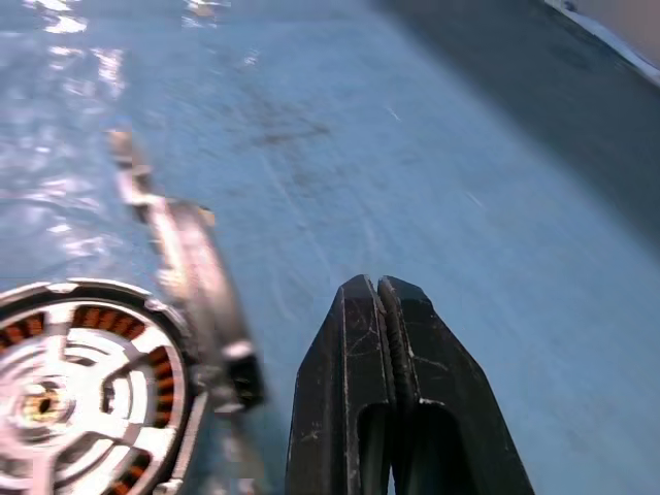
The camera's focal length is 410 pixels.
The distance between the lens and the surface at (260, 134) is 28 centimeters.
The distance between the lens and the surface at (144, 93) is 29 centimeters.
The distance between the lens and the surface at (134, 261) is 20 centimeters.
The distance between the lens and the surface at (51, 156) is 24 centimeters.
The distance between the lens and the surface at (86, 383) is 14 centimeters.
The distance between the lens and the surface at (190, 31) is 35 centimeters.
